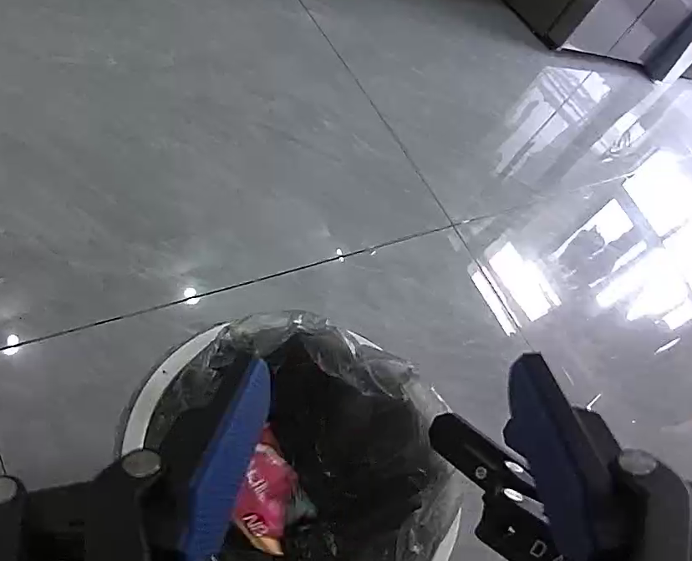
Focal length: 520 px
> Tell me by how much the point at column 74, row 37 is farther from the camera than the point at column 425, row 538. [cm] Round it.
around 45 centimetres
> Can you tell me whether the point at column 349, row 98 or the point at column 548, row 109 is closer to the camera?
the point at column 349, row 98
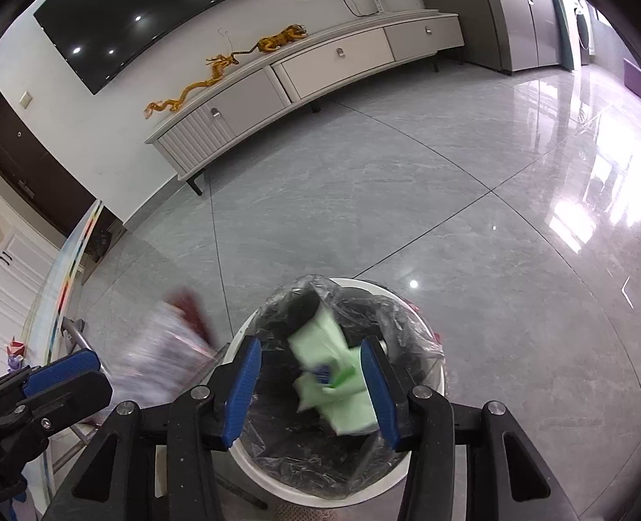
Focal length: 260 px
> Tell me by how much the point at column 170, row 242 is farther from the camera than the point at column 138, row 315. [cm] Round it.
around 19 centimetres
> Can you tell me whether the point at column 354, row 88 or the point at column 527, row 233 is closer to the camera?
the point at column 527, row 233
